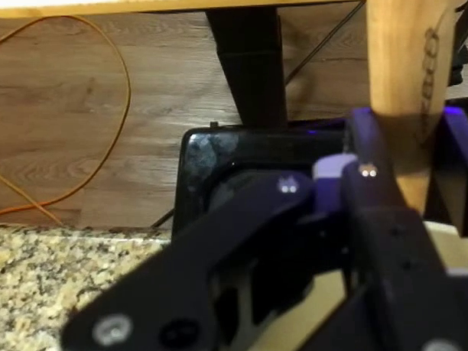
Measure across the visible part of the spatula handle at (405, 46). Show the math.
Real span ≈ 2.3 cm
Edges: (368, 43), (451, 50)
Span in the image = sqrt((451 - 368)^2 + (50 - 43)^2) = 83 px
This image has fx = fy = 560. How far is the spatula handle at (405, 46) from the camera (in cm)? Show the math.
Distance from the camera = focal length * real span / span in the image = 560 * 2.3 / 83 = 15.5 cm
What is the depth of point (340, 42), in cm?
140.9
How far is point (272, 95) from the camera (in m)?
0.830
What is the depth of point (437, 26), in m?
0.153
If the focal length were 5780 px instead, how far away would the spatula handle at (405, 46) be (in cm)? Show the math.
Distance from the camera = focal length * real span / span in the image = 5780 * 2.3 / 83 = 160.2 cm
